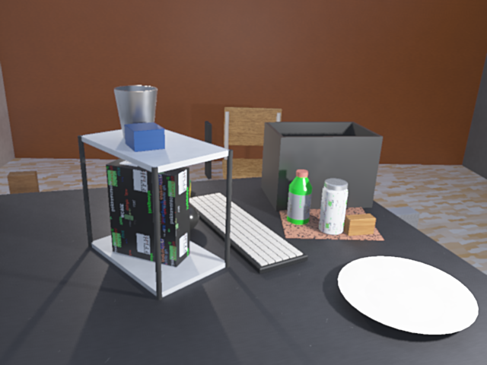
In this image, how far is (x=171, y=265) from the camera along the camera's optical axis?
0.919 m

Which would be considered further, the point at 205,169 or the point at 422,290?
the point at 205,169

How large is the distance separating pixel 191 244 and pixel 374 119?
405.8cm

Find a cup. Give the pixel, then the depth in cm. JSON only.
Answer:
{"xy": [135, 104], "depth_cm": 86.6}

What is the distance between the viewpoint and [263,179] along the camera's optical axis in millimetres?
1388

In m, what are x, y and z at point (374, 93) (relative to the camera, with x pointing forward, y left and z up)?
(4.573, -1.392, 0.954)

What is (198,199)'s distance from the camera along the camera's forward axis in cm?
126.1

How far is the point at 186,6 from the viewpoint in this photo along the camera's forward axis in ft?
13.657

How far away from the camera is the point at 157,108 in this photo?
448.2 centimetres

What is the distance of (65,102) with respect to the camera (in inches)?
173.26

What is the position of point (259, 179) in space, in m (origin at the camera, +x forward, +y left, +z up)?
(1.495, -0.057, 0.009)

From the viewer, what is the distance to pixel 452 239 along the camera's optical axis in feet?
10.318

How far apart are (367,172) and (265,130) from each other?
337 millimetres

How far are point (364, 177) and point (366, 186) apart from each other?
0.102ft

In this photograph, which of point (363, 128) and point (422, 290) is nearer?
point (422, 290)

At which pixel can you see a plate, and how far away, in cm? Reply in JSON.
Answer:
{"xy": [408, 295], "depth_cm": 86.3}

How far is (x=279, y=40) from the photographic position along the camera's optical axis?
4327 mm

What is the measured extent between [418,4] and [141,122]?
427.0 centimetres

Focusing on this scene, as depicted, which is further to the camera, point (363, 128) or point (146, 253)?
point (363, 128)
